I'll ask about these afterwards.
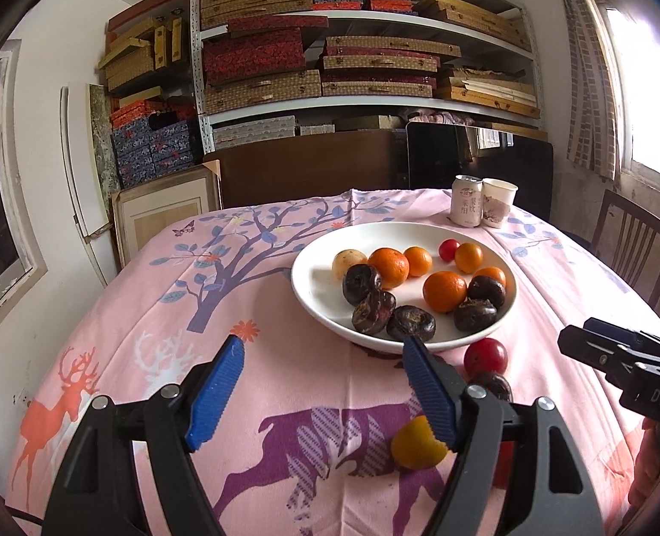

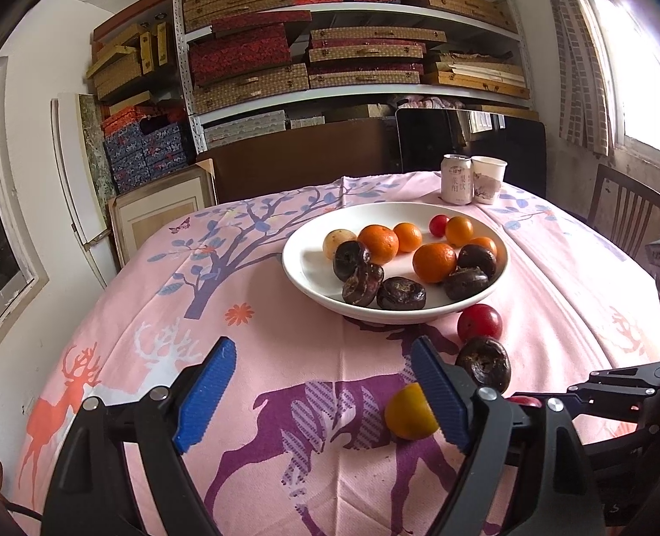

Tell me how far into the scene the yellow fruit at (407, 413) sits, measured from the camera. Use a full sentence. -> From the lens, the yellow fruit at (407, 413) is about 12.5 cm away.
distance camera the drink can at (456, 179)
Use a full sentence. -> Along the camera's viewing axis, the drink can at (456, 179) is 42.1 cm out.
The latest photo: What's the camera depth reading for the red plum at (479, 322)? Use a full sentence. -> The picture puts the red plum at (479, 322) at a depth of 17.2 cm.
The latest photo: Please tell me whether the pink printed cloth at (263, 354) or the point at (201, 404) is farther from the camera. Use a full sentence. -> When the pink printed cloth at (263, 354) and the point at (201, 404) are compared by camera distance, the farther is the pink printed cloth at (263, 354).
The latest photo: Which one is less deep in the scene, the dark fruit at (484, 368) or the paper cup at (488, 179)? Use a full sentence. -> Of the dark fruit at (484, 368) and the paper cup at (488, 179), the shallower in depth is the dark fruit.
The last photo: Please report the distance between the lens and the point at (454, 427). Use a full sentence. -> The point at (454, 427) appears at a camera distance of 6.5 cm.
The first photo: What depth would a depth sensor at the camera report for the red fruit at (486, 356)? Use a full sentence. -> From the look of it, the red fruit at (486, 356) is 16.8 cm from the camera.
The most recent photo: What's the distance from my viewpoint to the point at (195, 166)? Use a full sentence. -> The distance from the camera to the point at (195, 166) is 102.3 cm.
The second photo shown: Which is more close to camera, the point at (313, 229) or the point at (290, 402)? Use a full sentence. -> Measured from the camera, the closer of the point at (313, 229) and the point at (290, 402) is the point at (290, 402).
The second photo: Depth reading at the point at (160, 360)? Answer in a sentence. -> The distance from the camera to the point at (160, 360) comes out to 20.7 cm.
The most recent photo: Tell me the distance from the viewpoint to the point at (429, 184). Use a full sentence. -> The distance between the lens and the point at (429, 184) is 55.8 cm.
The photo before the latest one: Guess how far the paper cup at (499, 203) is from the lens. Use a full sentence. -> The distance between the lens and the paper cup at (499, 203) is 40.4 cm.
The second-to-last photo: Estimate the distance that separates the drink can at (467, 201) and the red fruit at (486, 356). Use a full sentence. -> The vector from the drink can at (467, 201) to the red fruit at (486, 356) has a length of 34.1 cm.
